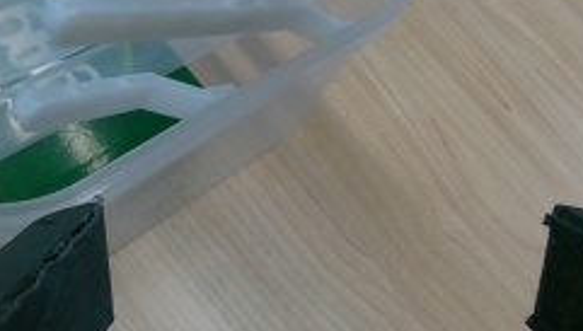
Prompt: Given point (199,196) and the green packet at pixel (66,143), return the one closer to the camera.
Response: It looks like the green packet at pixel (66,143) is nearer.

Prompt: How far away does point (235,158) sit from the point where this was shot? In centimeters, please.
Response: 24.0 cm.

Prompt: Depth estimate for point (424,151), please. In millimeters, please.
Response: The camera is 304 mm from point (424,151).

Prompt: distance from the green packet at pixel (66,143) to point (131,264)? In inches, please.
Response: About 3.4 in apart.

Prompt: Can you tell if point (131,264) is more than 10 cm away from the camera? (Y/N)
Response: Y

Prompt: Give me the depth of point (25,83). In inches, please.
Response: The camera is 6.0 in from point (25,83).

